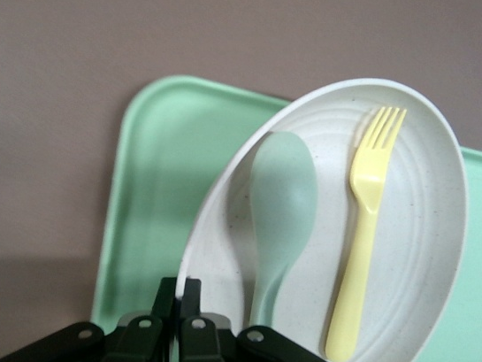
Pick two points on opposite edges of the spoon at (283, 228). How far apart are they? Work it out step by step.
Physical span ≈ 2.5 cm
Edges: (254, 228), (311, 228)
Span in pixels = 311 − 254 = 57 px
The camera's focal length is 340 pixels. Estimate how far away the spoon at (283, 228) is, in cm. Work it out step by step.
Depth = focal length × physical span / span in pixels = 340 × 2.5 / 57 = 14.9 cm
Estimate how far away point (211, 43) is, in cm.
19.6
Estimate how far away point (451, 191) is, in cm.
18.5
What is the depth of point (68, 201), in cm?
17.9
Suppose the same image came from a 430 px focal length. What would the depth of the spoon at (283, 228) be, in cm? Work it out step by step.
Depth = focal length × physical span / span in pixels = 430 × 2.5 / 57 = 18.9 cm
